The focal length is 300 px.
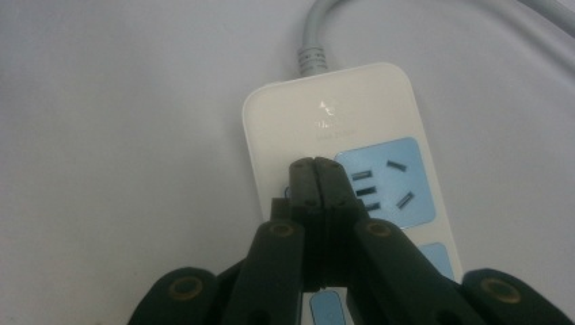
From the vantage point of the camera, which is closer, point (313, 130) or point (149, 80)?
point (313, 130)

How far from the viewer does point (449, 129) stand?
0.15m

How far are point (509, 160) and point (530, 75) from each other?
0.05 metres

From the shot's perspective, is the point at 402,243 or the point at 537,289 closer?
the point at 402,243

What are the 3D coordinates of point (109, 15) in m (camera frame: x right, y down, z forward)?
(-0.089, -0.074, 0.147)

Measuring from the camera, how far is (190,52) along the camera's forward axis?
0.15 m

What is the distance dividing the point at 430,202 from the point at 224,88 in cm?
10.6

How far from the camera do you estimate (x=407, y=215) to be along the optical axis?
0.11 m

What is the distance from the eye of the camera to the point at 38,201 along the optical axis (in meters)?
0.14

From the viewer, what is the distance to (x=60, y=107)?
0.466ft

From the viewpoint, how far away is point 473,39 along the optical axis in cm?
15.3

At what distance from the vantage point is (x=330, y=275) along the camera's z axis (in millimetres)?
80

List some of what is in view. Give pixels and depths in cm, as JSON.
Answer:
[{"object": "power strip", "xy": [326, 110], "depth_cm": 11.7}, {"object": "pale blue socket panel", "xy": [389, 183], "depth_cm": 11.5}]

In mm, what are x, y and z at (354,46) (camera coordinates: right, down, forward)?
(35, -59, 151)

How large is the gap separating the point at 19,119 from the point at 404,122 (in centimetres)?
17.7

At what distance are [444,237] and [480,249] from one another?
0.05 meters

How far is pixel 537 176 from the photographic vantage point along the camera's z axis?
0.482 ft
